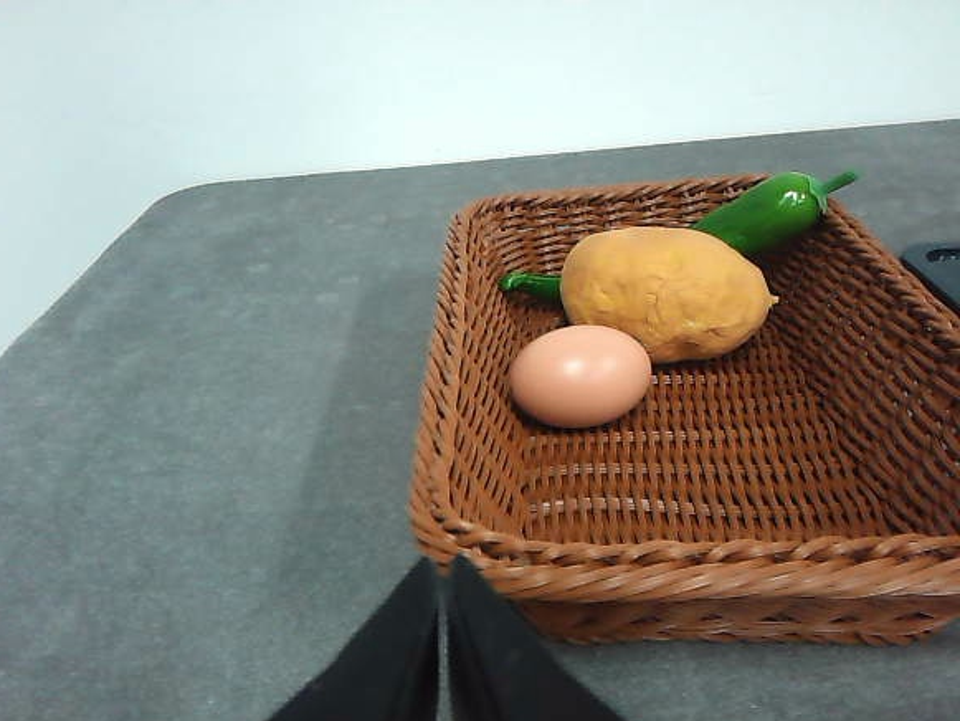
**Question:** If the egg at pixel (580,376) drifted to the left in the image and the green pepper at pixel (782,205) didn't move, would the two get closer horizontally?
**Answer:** No.

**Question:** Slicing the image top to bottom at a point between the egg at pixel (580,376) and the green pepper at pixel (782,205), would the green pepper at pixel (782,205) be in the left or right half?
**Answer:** Right.

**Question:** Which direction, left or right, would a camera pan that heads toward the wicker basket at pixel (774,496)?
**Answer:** Right.

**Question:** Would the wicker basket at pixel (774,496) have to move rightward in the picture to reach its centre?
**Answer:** No.

